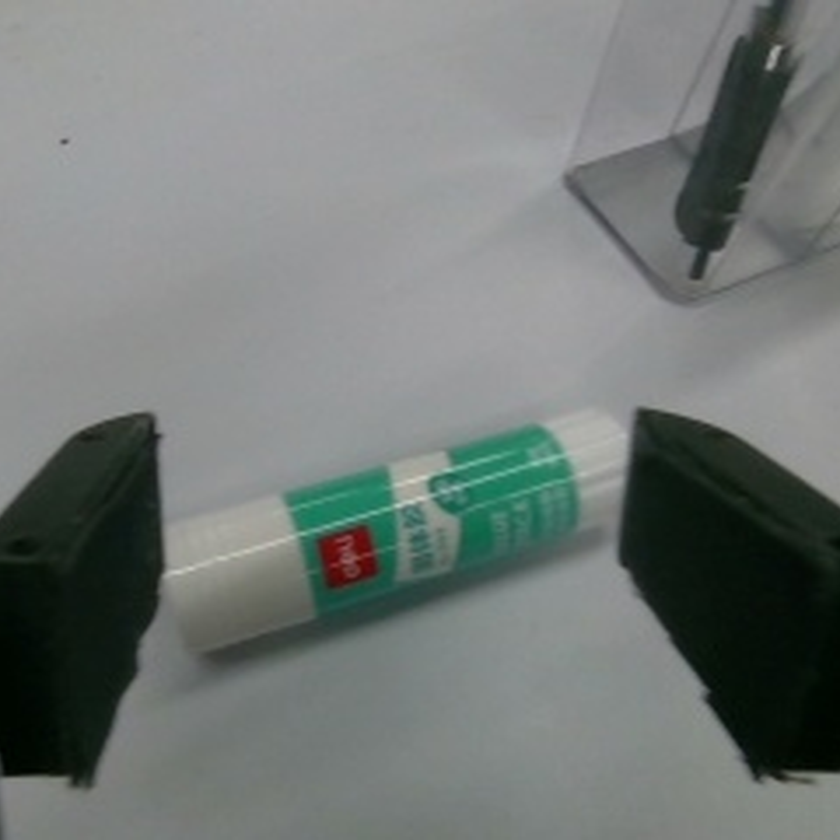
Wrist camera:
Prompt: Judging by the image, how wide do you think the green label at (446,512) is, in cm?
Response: Probably around 2.2 cm.

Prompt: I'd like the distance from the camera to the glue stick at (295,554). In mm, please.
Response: Roughly 143 mm from the viewpoint.

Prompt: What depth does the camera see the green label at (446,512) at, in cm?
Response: Depth: 14.8 cm.

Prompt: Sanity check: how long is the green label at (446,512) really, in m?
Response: I'd say 0.056 m.

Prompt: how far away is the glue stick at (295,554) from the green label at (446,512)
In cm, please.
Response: Straight line: 3.0 cm.

